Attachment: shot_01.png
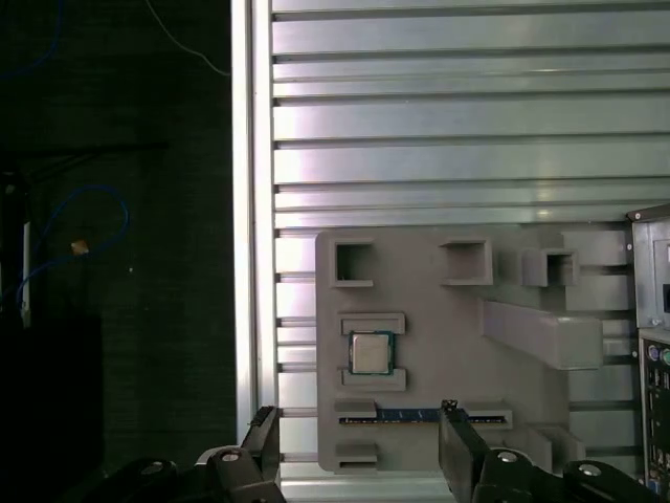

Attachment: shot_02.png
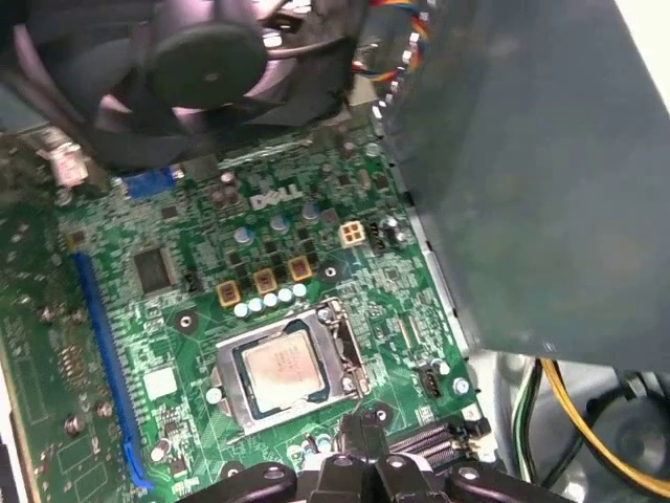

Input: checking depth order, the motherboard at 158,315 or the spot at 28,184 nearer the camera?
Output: the spot at 28,184
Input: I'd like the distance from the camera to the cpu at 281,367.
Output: 197 mm
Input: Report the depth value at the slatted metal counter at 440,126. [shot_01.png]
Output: 372 mm
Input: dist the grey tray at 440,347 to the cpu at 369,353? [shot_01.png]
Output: 64 mm
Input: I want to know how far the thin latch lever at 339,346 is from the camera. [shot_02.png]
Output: 206 mm
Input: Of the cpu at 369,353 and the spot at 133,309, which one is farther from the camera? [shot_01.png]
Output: the spot at 133,309
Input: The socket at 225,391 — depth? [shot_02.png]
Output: 197 mm
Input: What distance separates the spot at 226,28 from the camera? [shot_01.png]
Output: 1246 mm
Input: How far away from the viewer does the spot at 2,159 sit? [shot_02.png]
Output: 160 mm
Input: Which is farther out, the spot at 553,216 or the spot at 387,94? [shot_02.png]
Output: the spot at 387,94
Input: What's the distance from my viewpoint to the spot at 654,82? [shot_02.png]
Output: 85 mm
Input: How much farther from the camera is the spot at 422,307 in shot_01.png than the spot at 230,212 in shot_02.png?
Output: 147 mm
